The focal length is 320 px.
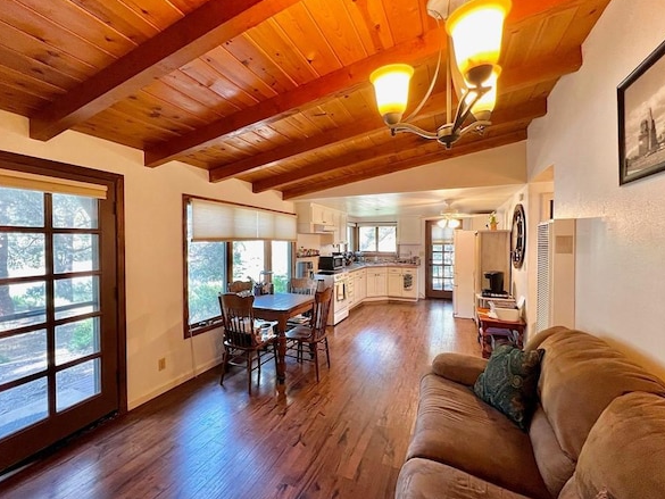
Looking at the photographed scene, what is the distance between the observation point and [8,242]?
1.93 m

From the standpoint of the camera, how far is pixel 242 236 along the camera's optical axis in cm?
398

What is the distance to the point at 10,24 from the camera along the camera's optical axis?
4.18ft

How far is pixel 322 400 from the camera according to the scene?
2875 mm

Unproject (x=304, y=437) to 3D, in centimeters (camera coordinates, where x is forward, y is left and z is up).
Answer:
(233, 21, -137)

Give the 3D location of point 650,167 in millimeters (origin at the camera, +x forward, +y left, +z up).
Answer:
(1371, -1342, 346)

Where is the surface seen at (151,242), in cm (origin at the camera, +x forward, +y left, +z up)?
(288, 167, 6)

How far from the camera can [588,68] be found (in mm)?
2071

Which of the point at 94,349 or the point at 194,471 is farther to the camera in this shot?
the point at 94,349

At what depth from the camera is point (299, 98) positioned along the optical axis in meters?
2.08

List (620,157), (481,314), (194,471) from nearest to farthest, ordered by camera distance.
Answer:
1. (620,157)
2. (194,471)
3. (481,314)

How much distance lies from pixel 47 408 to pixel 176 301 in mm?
1216

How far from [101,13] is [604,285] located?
2.82m

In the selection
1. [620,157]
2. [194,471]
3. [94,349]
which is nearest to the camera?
[620,157]

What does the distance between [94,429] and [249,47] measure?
289 centimetres

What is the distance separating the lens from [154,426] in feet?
7.96

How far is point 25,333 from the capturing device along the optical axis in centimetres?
202

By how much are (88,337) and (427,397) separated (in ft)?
8.32

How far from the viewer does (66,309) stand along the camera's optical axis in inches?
89.1

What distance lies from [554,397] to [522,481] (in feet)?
1.29

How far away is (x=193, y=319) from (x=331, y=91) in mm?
2727

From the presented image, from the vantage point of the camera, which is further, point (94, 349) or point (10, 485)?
point (94, 349)

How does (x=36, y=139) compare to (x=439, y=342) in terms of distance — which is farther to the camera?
(x=439, y=342)
